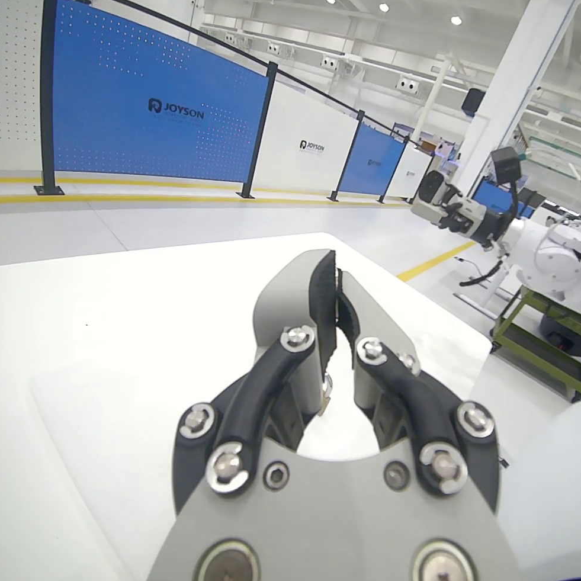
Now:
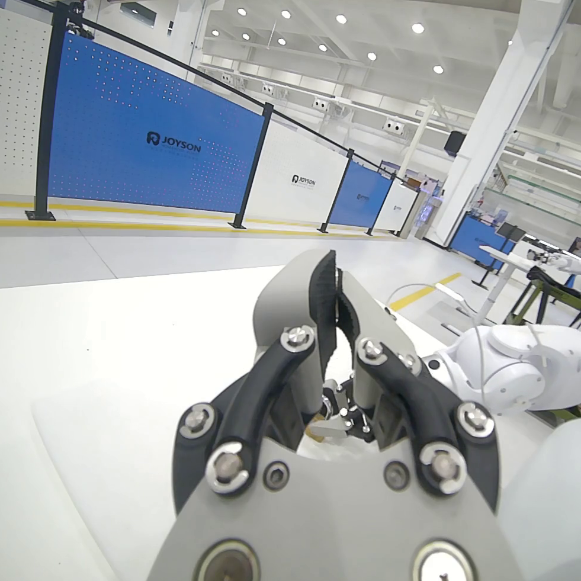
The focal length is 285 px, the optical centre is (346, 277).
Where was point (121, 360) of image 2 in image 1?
[121, 335]
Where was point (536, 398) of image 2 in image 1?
moved
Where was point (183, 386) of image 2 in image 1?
[184, 360]
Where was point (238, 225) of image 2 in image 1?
[247, 195]
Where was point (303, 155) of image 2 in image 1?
[311, 119]
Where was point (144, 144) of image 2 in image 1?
[146, 112]
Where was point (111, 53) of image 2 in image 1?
[107, 17]
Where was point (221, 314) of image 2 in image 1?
[223, 287]
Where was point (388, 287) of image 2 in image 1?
[400, 257]
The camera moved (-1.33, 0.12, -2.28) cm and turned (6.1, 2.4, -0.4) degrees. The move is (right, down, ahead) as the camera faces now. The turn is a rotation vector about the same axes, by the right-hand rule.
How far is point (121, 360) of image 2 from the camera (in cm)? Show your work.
Match in image 1: (121, 335)
Lens distortion: too large to triangulate
Depth ≈ 35.4 cm
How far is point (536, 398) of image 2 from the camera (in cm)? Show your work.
Match in image 1: it moved, so can't triangulate
Depth ≈ 33.3 cm
